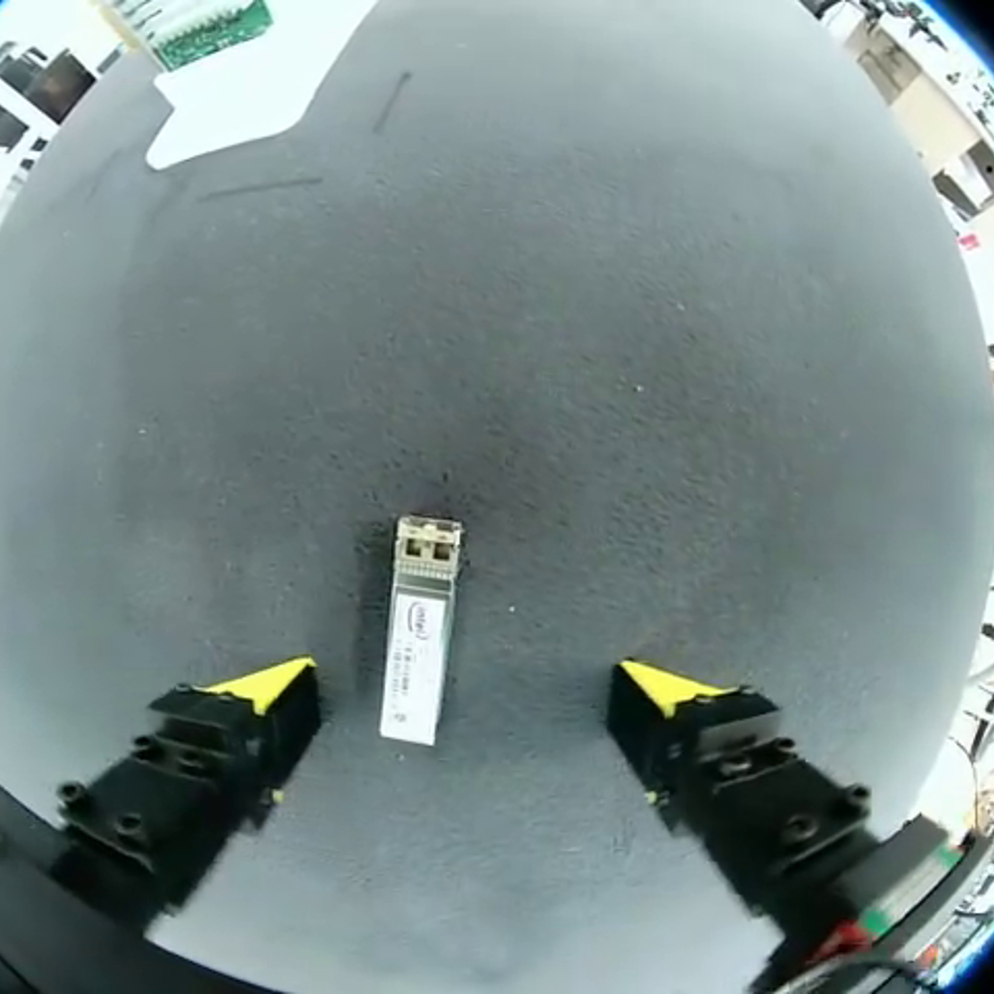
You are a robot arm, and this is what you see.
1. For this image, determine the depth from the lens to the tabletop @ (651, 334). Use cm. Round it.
~10 cm.
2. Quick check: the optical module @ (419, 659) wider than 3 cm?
No.
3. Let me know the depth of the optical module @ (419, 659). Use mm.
~97 mm.
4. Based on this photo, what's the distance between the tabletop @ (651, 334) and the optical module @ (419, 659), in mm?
~102 mm.
